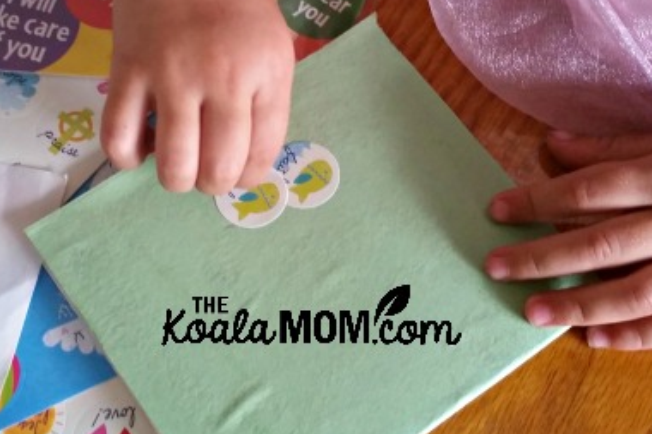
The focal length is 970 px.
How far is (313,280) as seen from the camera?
16.6 inches

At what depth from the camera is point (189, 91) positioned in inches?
16.0

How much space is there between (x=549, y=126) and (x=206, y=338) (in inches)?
7.9

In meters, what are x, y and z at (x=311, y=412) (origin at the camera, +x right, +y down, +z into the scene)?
(-0.01, 0.08, 0.40)

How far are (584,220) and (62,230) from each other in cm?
24

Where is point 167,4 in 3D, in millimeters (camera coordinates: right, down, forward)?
(-68, -92, 410)

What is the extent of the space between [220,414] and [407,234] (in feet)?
0.37

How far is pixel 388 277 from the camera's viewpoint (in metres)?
0.43

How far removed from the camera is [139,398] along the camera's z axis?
400 mm

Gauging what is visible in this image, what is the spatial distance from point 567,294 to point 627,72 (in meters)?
0.12

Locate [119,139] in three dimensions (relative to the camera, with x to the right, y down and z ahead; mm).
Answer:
(-90, -33, 416)

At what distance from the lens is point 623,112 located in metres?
0.48

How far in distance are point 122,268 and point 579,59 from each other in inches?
9.4

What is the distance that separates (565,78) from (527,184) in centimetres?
6

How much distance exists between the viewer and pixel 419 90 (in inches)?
18.5

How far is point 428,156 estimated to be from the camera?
45 cm

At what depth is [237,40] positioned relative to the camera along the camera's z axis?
41 centimetres

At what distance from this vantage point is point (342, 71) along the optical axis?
0.47 metres
